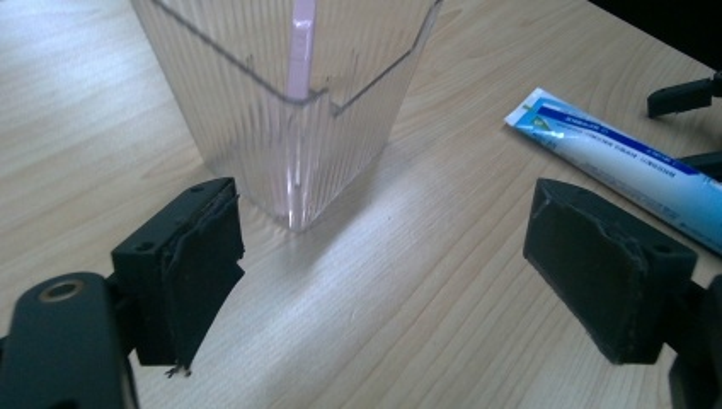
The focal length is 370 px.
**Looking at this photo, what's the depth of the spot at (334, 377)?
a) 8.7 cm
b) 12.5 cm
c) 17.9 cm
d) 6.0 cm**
c

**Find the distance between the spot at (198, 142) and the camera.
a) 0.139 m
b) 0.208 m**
b

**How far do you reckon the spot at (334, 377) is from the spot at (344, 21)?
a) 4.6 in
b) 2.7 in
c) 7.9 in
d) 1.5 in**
c

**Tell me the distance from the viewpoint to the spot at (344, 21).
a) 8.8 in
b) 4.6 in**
a

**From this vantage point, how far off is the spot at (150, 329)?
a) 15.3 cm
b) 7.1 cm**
b

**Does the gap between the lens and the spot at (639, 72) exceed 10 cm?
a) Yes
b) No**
a

